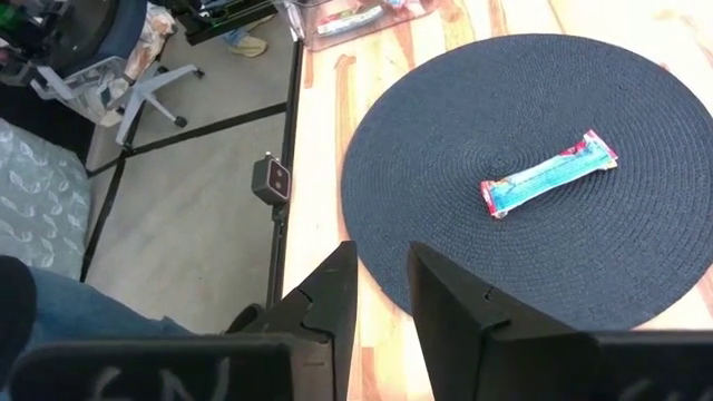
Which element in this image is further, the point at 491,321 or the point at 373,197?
the point at 373,197

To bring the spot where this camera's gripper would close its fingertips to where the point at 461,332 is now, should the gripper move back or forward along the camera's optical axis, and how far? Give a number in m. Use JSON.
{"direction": "back", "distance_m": 0.041}

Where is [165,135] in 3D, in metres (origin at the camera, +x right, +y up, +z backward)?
(-1.113, 0.366, -2.126)

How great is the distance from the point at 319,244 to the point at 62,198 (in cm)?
207.9

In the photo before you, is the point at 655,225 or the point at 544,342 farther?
the point at 655,225

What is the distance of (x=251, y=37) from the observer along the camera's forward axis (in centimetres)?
221.1

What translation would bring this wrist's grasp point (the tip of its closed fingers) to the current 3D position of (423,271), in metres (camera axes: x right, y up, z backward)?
(0.006, 0.001, 0.021)

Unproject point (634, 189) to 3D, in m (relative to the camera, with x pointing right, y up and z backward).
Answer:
(0.262, 0.007, -0.337)

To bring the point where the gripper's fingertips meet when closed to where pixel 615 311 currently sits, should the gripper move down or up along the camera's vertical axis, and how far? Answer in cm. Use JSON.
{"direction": "down", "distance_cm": 7.7}

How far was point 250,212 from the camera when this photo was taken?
1.604 meters

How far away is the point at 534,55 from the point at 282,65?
1780 mm

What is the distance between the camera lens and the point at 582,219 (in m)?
0.342

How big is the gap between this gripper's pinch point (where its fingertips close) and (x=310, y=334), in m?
0.055

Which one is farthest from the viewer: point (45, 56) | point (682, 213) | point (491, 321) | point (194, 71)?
point (194, 71)

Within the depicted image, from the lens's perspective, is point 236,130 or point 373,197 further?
point 236,130

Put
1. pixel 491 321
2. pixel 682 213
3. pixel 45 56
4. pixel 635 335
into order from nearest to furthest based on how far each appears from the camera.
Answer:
pixel 635 335, pixel 491 321, pixel 682 213, pixel 45 56

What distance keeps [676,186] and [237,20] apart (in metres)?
0.770

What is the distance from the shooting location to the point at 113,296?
1676 mm

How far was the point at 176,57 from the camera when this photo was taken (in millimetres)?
2517

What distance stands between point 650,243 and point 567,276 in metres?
0.074

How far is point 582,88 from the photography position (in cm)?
40.4

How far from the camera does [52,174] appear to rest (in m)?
1.895

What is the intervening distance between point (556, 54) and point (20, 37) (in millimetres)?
2191

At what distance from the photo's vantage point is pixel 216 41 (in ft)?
7.919

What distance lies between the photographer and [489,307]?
2.63 inches

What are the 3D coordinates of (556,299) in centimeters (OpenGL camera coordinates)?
(17.9, -9.0, -32.0)

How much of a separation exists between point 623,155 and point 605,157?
30 millimetres
